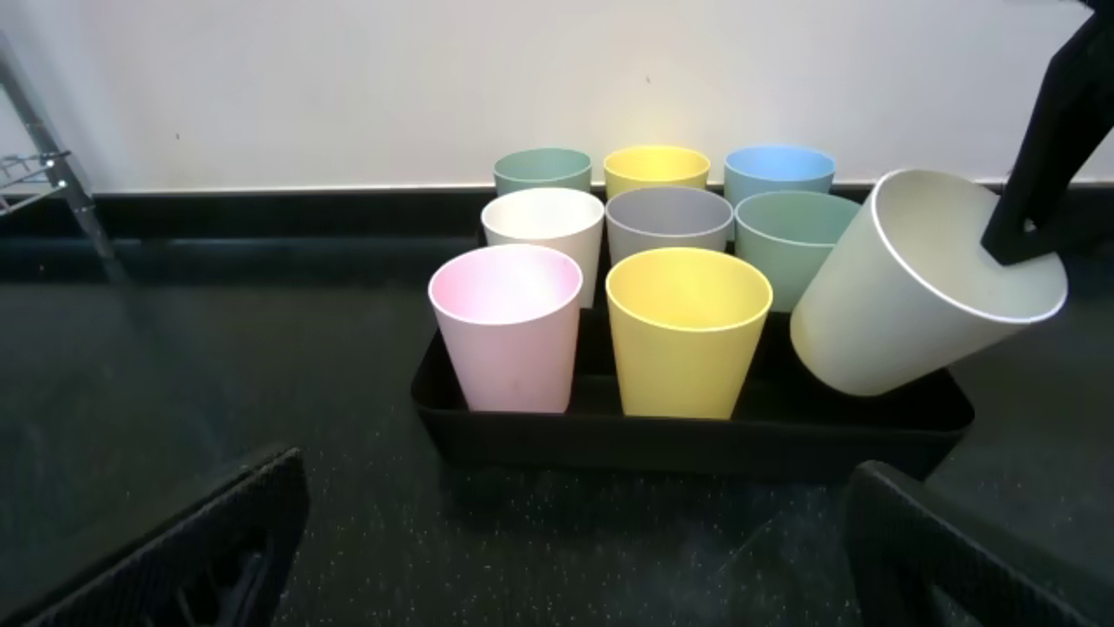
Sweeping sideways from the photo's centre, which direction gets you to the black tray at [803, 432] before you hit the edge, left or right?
Right
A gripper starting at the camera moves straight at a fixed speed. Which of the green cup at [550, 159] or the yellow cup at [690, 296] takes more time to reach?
The green cup
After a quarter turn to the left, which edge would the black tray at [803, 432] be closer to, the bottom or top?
Top
